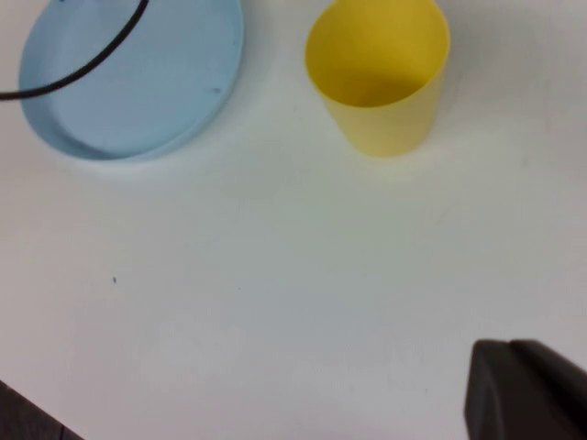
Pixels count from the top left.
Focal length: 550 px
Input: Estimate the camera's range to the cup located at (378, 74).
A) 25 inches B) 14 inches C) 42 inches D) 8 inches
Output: B
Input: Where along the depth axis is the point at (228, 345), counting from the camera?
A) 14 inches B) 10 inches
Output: A
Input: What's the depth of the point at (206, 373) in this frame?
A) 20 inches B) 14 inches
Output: B
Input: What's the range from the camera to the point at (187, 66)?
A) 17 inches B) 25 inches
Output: A
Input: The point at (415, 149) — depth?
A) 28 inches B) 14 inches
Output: B
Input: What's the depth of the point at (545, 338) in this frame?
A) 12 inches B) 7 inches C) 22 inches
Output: A
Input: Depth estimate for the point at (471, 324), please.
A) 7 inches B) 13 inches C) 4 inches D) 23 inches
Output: B
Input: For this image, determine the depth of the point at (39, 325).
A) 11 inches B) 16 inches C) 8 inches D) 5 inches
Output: B
